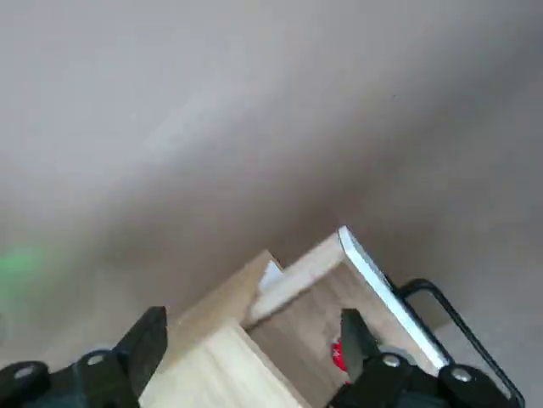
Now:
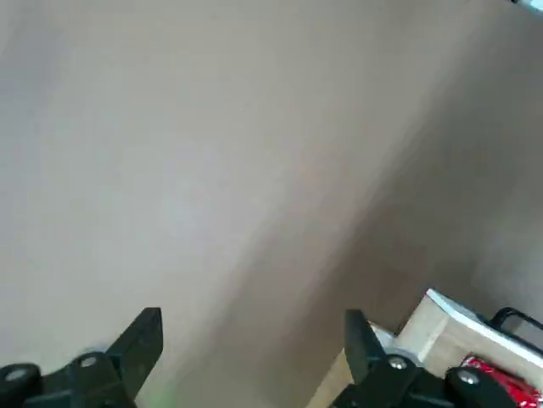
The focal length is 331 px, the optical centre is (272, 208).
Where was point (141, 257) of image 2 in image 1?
[41, 79]
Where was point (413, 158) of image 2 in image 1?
[401, 80]
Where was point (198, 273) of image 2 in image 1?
[100, 124]
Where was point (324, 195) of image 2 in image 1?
[277, 85]
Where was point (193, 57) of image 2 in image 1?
out of view
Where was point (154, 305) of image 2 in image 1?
[40, 143]
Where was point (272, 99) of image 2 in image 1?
out of view
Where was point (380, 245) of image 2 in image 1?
[319, 173]
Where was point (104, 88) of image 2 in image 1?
out of view
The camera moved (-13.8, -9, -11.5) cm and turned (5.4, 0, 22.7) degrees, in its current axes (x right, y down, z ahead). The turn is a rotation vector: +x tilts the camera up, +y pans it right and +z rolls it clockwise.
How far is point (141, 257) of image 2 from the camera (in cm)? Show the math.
In image 1: (41, 79)
Lens distortion: small
Corrected for the turn = (41, 79) rotated by (-5.4, 0, -22.7) degrees = (20, 209)
Parallax in x = 20 − 141 = -121 px
Pixels from centre = 20 − 272 = -252 px
Depth = (focal length × move right − pixels from centre × move ahead) ÷ parallax = (331 × (-13.8) − (-252) × (-11.5)) ÷ (-121) = (-4567.8 − 2898) ÷ (-121) = -7465.8 ÷ (-121) = 61.7 cm
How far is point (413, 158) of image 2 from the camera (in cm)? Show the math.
In image 1: (401, 80)
Lens distortion: small
Corrected for the turn = (401, 80) rotated by (-5.4, 0, -22.7) degrees = (345, 76)
Parallax in y = 76 − 158 = -82 px
Pixels from centre = 76 − 208 = -132 px
Depth = (focal length × move down − pixels from centre × move ahead) ÷ parallax = (331 × (-9) − (-132) × (-11.5)) ÷ (-82) = (-2979 − 1518) ÷ (-82) = -4497 ÷ (-82) = 54.8 cm
